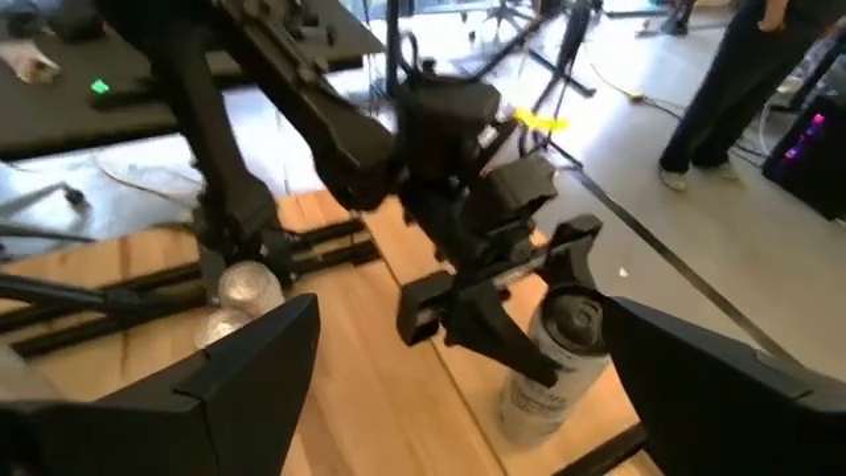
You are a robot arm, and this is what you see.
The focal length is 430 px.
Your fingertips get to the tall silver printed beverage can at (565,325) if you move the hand 7.3 cm to the right, 9.0 cm down and 13.6 cm forward.
